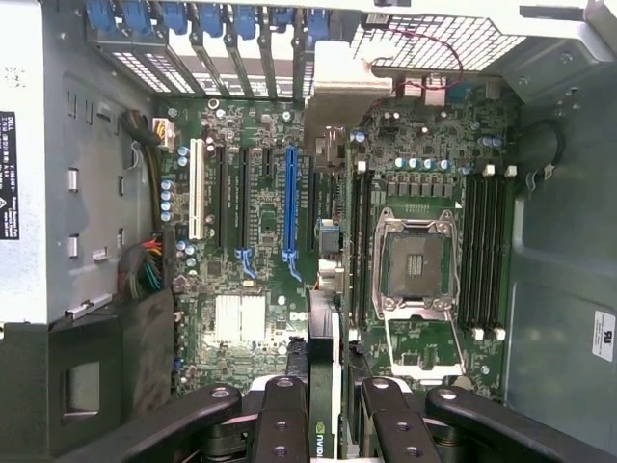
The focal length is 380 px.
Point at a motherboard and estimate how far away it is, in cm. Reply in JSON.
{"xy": [416, 206], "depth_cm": 34.5}
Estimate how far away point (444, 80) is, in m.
0.310
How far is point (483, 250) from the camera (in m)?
0.348
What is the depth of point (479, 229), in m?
0.347
